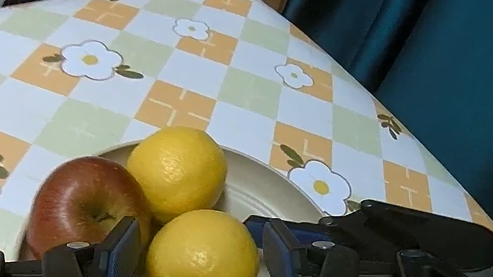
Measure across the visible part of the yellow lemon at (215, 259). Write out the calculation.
True size: about 5.4 cm
Opposite edges: (151, 242), (257, 271)
Apparent size = sqrt((257 - 151)^2 + (271 - 242)^2) = 110 px
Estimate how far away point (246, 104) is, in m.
0.36
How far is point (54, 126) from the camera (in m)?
0.29
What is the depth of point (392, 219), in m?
0.20
